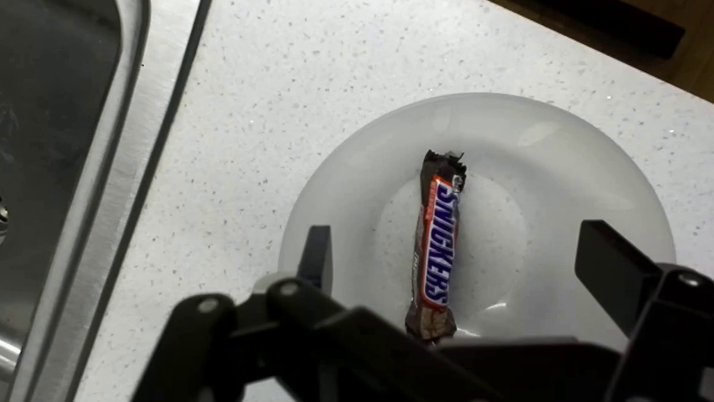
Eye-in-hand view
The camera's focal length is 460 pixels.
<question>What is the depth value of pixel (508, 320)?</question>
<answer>336mm or so.</answer>
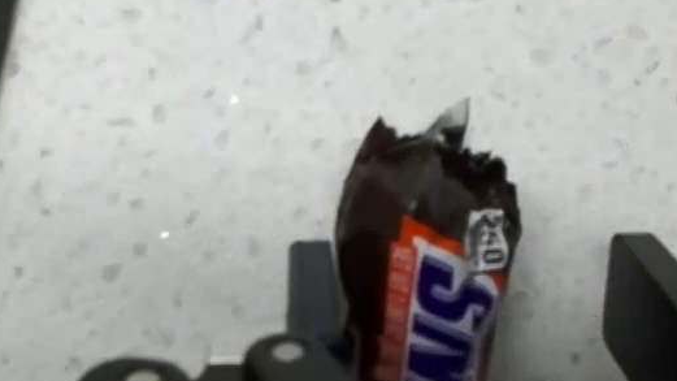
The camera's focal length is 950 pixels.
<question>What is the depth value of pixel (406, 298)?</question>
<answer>164mm or so.</answer>
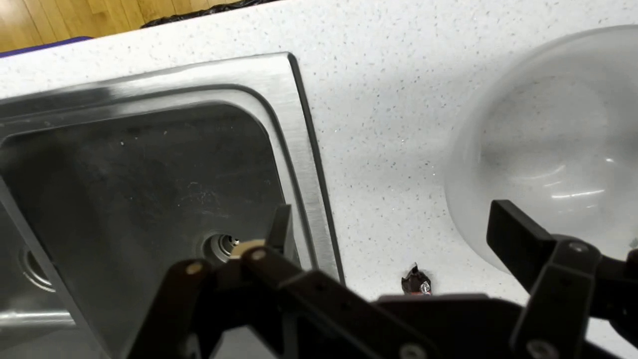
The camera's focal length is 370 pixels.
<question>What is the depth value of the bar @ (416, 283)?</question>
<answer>428mm or so.</answer>
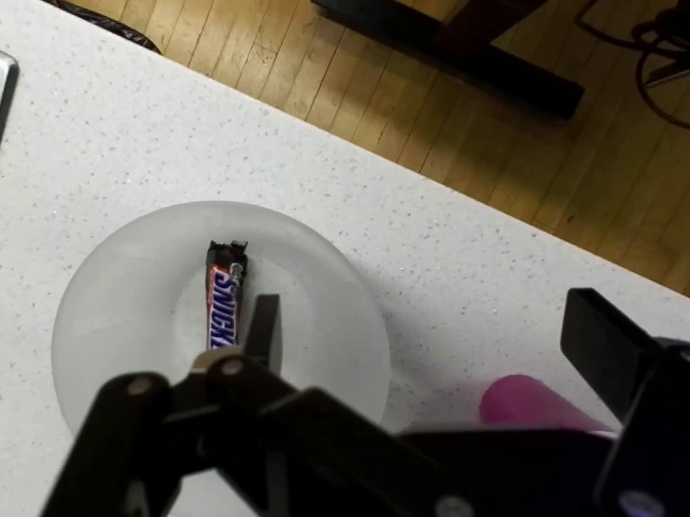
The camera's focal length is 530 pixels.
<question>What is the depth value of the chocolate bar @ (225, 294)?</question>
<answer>360mm or so.</answer>
